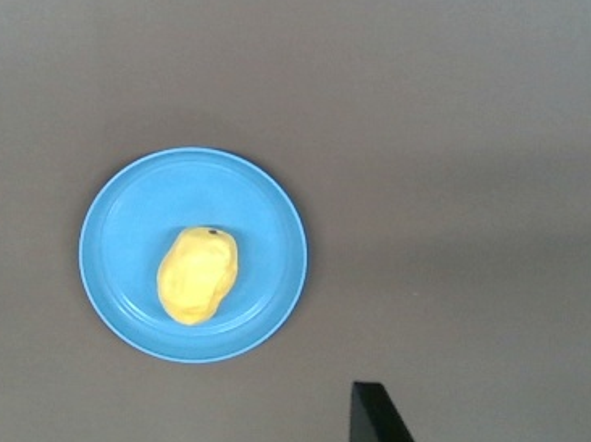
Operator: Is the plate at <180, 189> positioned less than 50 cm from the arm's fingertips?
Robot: Yes
